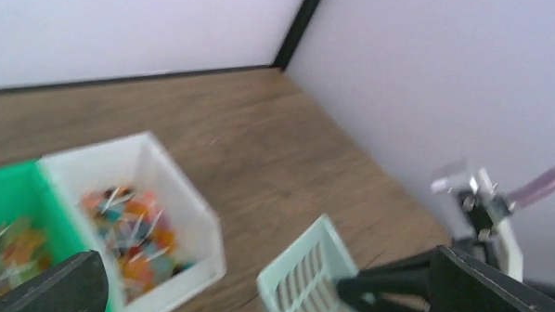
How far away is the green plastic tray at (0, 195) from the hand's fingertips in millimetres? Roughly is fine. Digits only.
339
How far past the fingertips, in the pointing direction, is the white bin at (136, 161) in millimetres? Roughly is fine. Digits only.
310
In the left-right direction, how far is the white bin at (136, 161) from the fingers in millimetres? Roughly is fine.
154 to the left
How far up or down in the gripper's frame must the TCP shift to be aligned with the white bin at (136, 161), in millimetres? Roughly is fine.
135 down
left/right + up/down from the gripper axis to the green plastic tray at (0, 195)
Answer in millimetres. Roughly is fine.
244 to the left and 114 down
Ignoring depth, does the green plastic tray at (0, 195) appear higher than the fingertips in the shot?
yes
